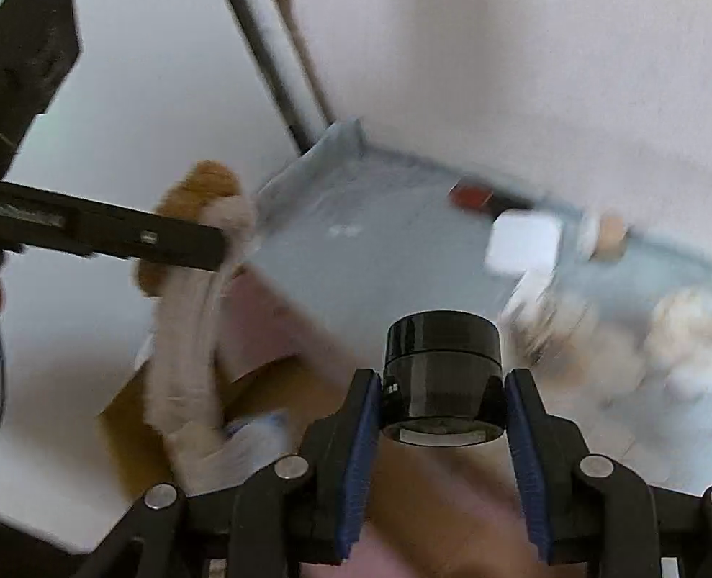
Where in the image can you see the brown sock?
(202,191)

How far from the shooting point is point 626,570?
4.5 centimetres

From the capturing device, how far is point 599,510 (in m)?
0.062

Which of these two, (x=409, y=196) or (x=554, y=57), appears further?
(x=409, y=196)

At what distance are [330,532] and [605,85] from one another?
303mm

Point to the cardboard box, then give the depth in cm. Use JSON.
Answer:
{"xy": [418, 493], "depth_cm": 26.8}

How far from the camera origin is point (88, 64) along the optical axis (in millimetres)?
329

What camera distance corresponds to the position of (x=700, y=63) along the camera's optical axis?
0.175m

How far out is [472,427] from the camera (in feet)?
0.352

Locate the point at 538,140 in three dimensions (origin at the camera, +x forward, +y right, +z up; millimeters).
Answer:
(329, 148, 123)

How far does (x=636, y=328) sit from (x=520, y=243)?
12.7cm

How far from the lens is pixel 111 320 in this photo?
454 millimetres

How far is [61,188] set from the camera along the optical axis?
1.181 feet

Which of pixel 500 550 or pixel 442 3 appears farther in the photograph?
pixel 442 3

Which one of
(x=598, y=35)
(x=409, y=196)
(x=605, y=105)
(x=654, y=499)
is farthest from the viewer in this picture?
(x=409, y=196)

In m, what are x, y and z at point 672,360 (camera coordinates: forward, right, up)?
(0.250, 0.218, -0.054)

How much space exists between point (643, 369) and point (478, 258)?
172 millimetres

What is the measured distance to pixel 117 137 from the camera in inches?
15.08

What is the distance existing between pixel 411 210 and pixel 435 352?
13.76 inches

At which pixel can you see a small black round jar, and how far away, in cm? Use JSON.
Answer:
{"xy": [443, 356], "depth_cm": 10.9}
